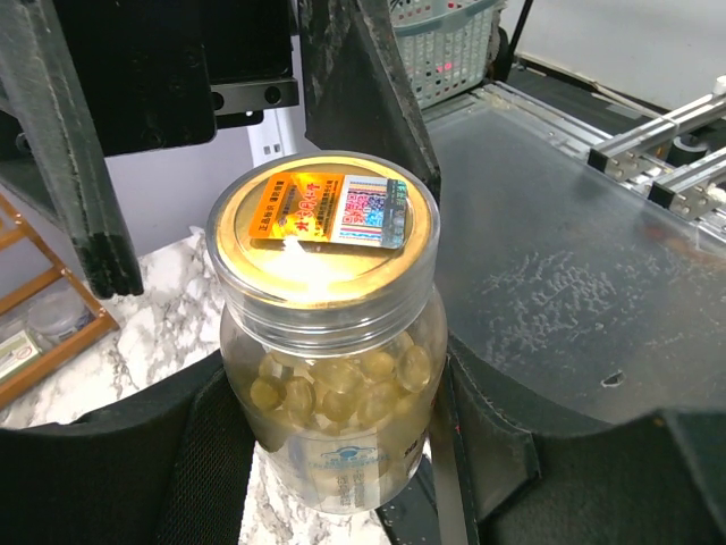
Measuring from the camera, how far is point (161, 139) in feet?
0.46

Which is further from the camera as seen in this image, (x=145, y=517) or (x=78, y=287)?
(x=78, y=287)

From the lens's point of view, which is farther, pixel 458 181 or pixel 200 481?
pixel 458 181

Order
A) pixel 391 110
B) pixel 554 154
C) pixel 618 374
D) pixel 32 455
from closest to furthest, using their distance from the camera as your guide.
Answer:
pixel 32 455, pixel 391 110, pixel 618 374, pixel 554 154

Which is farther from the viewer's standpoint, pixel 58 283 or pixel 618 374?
pixel 58 283

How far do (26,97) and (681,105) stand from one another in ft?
8.78

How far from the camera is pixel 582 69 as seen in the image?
7.940 ft

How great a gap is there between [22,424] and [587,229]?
72.4cm

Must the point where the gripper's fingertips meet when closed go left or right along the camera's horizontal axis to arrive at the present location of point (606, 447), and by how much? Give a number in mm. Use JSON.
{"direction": "right", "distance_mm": 30}

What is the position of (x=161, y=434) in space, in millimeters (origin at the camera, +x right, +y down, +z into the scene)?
(-31, 24, 67)

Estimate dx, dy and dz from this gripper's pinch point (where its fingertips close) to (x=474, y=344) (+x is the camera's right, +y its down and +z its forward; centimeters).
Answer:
(12.4, 5.3, 33.6)

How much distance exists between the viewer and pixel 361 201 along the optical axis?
0.237ft

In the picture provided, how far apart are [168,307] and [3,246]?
0.19m

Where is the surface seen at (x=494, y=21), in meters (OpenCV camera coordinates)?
(0.252, -0.512, 0.877)

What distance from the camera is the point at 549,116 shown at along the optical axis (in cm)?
79.1

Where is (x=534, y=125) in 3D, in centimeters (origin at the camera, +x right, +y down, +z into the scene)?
(29.4, -26.8, 77.7)

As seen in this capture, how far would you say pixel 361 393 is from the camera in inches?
3.17

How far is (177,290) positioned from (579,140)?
0.67 meters

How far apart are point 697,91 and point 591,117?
1.438ft

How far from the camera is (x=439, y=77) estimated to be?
0.84 m

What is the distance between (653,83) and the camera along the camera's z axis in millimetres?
2153

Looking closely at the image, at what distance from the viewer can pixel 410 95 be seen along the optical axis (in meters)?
0.10

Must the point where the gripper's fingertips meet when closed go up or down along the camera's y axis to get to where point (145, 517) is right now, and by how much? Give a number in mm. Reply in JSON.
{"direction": "down", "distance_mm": 16}

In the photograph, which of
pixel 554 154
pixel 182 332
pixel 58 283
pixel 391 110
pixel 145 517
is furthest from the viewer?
pixel 554 154

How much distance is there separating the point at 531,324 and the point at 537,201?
0.732 ft

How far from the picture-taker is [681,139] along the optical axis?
2.238 feet

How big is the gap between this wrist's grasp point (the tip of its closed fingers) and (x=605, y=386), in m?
0.38
